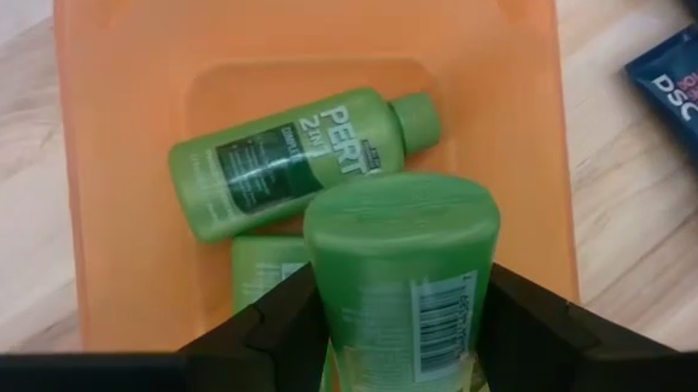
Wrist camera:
**Question:** which one is more distant the green Pert bottle at pixel (401, 294) or the spot at pixel (83, 3)
**Answer:** spot at pixel (83, 3)

**Question:** If you stretched a string from the green Pert bottle at pixel (401, 294) straight to the spot at pixel (386, 220), how long would it be in mm?
**Answer:** 14

**Question:** What is the distance between the camera and the spot at pixel (386, 220) in mm?
**Answer:** 74

**Question:** Estimate how far from the lens the spot at pixel (639, 43) is. Report lengths in mm.
**Answer:** 182

**Question:** Quick check: how far is the spot at pixel (639, 43) from the spot at pixel (489, 140) in mm?
**Answer:** 91

**Question:** I'd like the distance from the camera to the spot at pixel (489, 238). Report lengths in mm.
**Answer:** 72

**Question:** Can you tell how far the spot at pixel (260, 139) is from the camera in mm?
**Answer:** 135

**Question:** Need depth of the spot at pixel (552, 46) from the camera. Report lengths in mm.
**Answer:** 178

